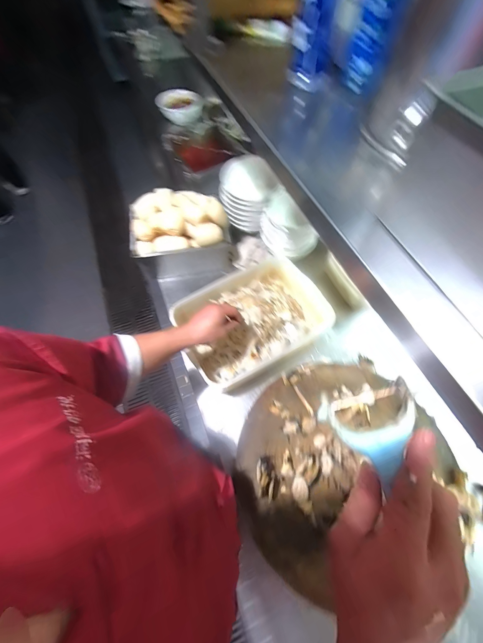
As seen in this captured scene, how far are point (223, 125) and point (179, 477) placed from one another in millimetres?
1282

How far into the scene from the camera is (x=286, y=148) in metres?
0.580

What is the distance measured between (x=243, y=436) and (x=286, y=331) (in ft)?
0.981

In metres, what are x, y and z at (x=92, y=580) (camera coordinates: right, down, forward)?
(-0.104, 0.181, 0.196)

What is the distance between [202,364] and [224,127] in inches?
39.60

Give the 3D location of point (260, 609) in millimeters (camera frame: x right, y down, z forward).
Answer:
(37, 560, 546)

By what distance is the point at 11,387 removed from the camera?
0.236 m

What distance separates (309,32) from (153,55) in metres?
1.942

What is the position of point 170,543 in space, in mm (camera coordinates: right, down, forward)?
(-70, 220, 278)

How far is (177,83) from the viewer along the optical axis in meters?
1.348

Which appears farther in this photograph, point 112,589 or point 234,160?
point 234,160

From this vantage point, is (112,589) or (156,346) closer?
(112,589)

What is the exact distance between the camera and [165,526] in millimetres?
285

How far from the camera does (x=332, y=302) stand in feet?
3.366

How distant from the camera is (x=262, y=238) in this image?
3.050ft

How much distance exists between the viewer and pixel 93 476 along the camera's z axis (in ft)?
0.797

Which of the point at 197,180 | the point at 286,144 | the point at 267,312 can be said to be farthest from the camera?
the point at 197,180

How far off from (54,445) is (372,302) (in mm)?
643

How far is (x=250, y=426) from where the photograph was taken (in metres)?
0.619

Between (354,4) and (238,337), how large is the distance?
24.07 inches

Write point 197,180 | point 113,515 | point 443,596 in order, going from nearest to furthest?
point 443,596 < point 113,515 < point 197,180

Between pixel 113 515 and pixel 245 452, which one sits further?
pixel 245 452

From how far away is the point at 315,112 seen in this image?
0.508 metres
